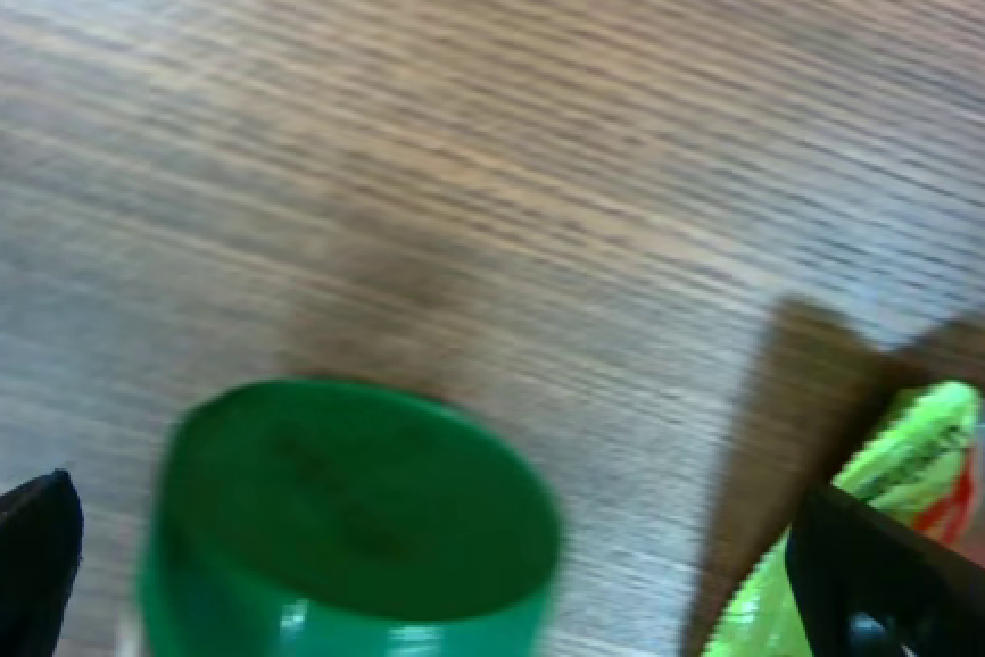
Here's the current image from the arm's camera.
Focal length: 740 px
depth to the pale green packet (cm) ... 15
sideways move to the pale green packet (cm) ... right by 9
